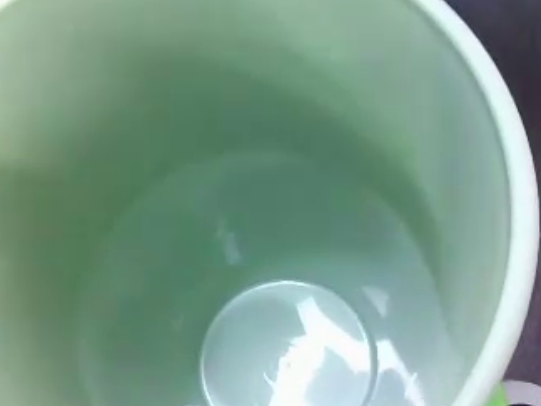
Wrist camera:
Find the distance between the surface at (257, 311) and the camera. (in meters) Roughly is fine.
0.18m
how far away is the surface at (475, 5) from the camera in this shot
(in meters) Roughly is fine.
0.27m
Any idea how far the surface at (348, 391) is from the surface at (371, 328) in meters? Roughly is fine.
0.02m
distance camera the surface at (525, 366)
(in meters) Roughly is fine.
0.20m
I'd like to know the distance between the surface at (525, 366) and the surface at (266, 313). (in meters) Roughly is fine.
0.10m
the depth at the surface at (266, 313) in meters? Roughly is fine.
0.18m
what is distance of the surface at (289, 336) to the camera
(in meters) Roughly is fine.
0.18m
